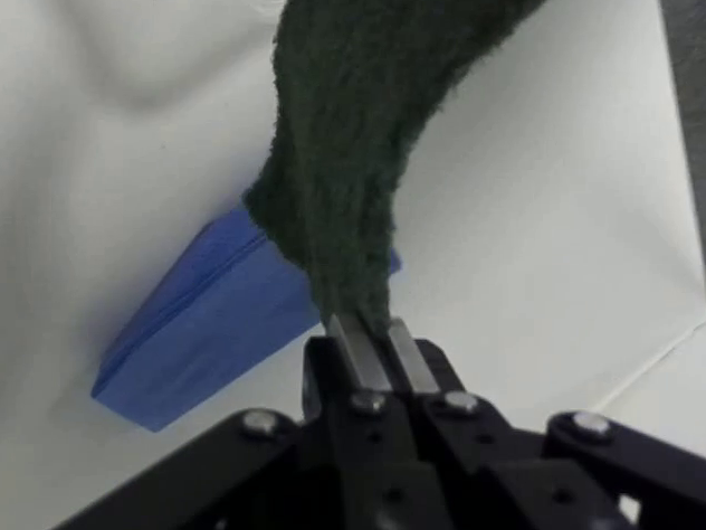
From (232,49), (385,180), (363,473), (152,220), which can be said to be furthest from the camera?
(152,220)

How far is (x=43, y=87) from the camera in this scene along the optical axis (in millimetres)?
315

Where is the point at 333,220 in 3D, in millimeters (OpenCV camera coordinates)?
(-4, -8, 158)

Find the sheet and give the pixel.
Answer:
(374, 38)

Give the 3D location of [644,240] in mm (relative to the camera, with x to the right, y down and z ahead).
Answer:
(226, -19, 689)

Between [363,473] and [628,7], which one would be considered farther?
[628,7]

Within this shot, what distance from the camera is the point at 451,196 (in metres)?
0.513

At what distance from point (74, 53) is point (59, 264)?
0.353 feet

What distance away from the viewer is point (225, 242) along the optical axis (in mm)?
393

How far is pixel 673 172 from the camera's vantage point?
25.35 inches

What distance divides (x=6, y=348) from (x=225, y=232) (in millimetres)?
124

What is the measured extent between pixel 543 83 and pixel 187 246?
0.230 metres

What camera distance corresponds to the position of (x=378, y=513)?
3.84 inches

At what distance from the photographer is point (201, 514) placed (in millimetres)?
101

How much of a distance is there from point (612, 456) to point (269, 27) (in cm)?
28.1

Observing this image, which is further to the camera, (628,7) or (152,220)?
(628,7)

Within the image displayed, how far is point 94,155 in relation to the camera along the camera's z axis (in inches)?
13.74

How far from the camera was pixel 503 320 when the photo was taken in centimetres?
64.5
